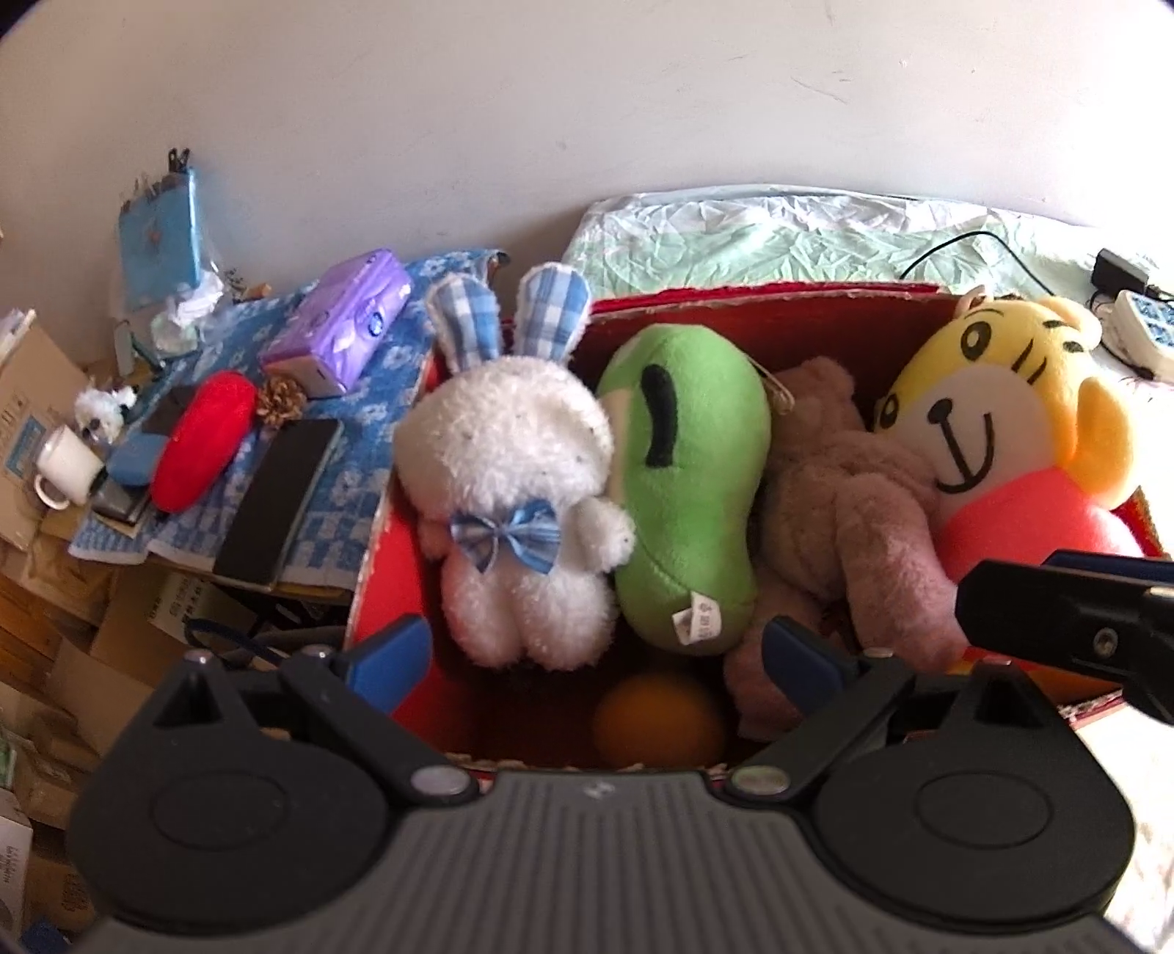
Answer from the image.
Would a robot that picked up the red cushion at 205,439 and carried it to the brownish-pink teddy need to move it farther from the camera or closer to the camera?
closer

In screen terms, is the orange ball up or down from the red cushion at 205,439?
down

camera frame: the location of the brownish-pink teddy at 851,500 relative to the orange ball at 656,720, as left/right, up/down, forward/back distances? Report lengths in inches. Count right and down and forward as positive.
(2.6, -3.3, -0.6)

